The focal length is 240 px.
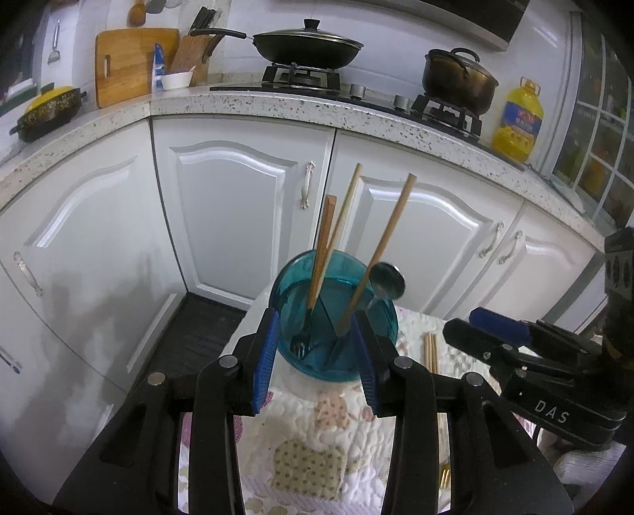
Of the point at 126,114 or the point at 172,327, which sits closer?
the point at 126,114

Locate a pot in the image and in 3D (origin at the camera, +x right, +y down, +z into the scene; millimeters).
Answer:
(458, 79), at (367, -454, 410)

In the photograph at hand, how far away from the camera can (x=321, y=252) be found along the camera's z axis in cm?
23.1

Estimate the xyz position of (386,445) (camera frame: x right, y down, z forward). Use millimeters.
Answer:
(87, 222, 218)

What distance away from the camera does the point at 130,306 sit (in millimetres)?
533

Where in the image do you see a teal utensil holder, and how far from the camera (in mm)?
(337,313), 260 mm

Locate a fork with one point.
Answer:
(303,337)

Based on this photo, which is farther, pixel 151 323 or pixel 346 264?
pixel 151 323

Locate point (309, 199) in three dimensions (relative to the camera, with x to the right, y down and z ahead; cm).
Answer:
(-0.8, -12.5, 50.6)

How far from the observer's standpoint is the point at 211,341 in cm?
76.9

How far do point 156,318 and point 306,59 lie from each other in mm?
900

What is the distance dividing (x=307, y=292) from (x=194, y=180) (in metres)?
0.459

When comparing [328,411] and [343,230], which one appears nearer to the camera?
[328,411]

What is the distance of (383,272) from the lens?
0.217 metres

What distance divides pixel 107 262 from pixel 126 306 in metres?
0.157

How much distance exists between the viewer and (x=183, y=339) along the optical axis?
0.747 metres

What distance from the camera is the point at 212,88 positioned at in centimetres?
42.0

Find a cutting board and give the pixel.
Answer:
(127, 63)

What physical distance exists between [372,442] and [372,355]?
23.0 centimetres

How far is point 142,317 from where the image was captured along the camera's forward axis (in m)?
0.603

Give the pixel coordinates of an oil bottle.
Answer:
[517, 119]

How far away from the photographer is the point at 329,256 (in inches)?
9.31

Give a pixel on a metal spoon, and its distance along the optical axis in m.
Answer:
[386, 281], 0.219 m
